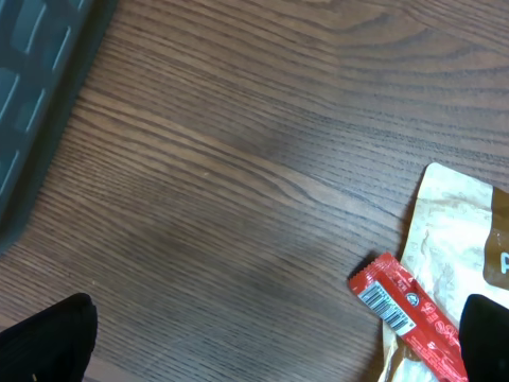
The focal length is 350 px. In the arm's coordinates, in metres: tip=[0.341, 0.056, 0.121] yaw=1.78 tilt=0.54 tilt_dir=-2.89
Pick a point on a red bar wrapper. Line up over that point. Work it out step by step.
Red bar wrapper: at (384, 285)
Where the gripper would land: (277, 260)
Gap right in the image ≈ 0.065 m
Gap up in the image ≈ -0.014 m
Image right, in the arm's axes = (cos(yaw), sin(yaw)) = (cos(1.78), sin(1.78)) = (-0.208, 0.978)
Image up, in the arm's axes = (-sin(yaw), cos(yaw)) = (-0.978, -0.208)
Move = gap right * image right + gap up * image up = 0.065 * (-0.208, 0.978) + (-0.014) * (-0.978, -0.208) = (0.000, 0.066) m
New position = tip + move = (0.341, 0.056) + (0.000, 0.066) = (0.341, 0.122) m
Distance to move = sqrt(0.000^2 + 0.066^2) = 0.066 m
Already lined up (within 0.02 m)? 0.066 >= 0.02, so no
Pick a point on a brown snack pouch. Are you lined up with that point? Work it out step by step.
Brown snack pouch: at (499, 245)
Where the gripper would land: (277, 260)
Gap right in the image ≈ 0.134 m
Gap up in the image ≈ 0.011 m
Image right, in the arm's axes = (cos(yaw), sin(yaw)) = (cos(1.78), sin(1.78)) = (-0.208, 0.978)
Image up, in the arm's axes = (-sin(yaw), cos(yaw)) = (-0.978, -0.208)
Move = gap right * image right + gap up * image up = 0.134 * (-0.208, 0.978) + 0.011 * (-0.978, -0.208) = (-0.039, 0.129) m
New position = tip + move = (0.341, 0.056) + (-0.039, 0.129) = (0.302, 0.185) m
Distance to move = sqrt((-0.039)^2 + 0.129^2) = 0.135 m
Lined up (within 0.02 m)? 0.135 >= 0.02, so no
